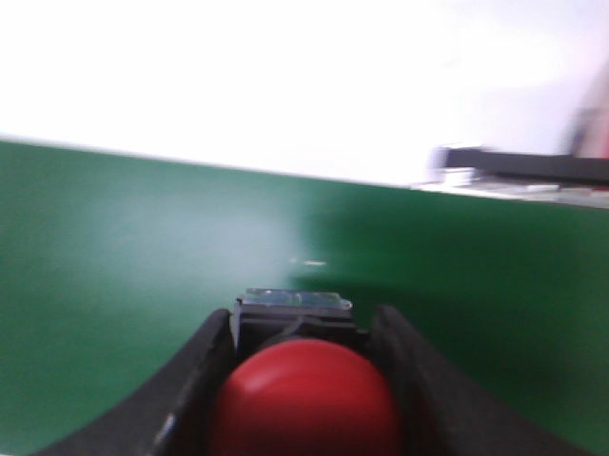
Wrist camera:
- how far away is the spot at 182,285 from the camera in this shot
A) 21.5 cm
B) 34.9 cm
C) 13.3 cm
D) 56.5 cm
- A)
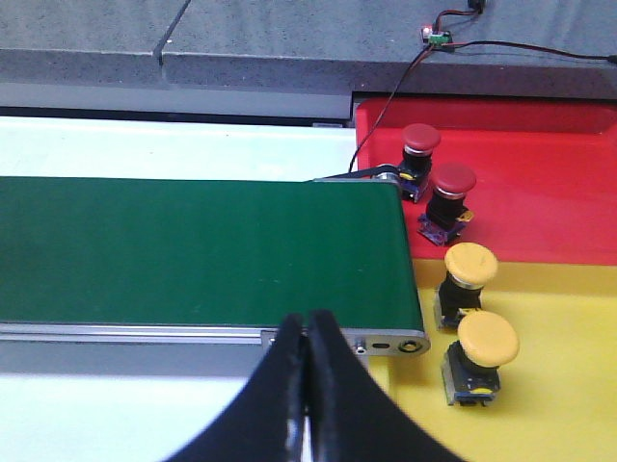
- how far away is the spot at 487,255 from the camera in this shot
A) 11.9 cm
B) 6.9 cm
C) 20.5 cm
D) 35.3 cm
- D)
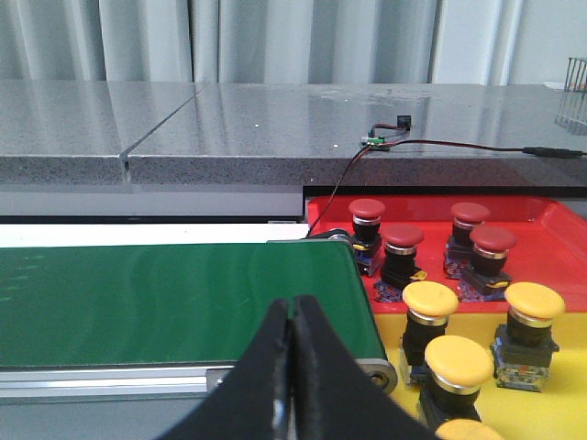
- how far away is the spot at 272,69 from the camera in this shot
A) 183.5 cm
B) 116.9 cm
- B)
